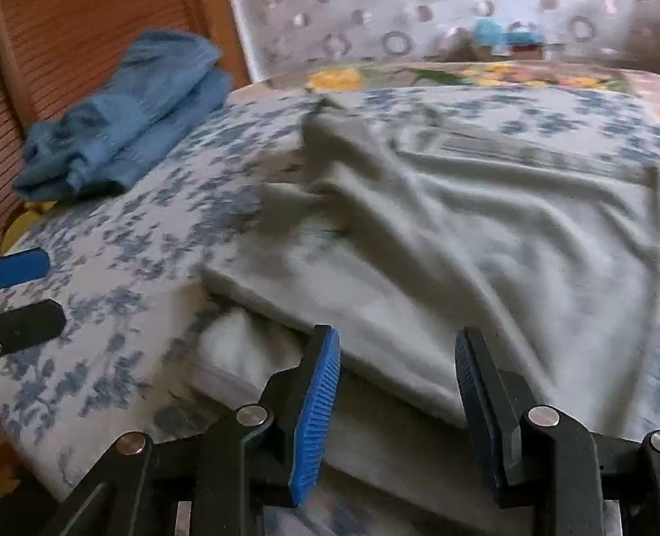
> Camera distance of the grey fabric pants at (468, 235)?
Around 22.7 cm.
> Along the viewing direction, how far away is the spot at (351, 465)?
Around 15.4 cm.
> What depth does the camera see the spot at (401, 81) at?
Around 110.3 cm.
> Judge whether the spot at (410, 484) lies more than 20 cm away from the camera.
No.
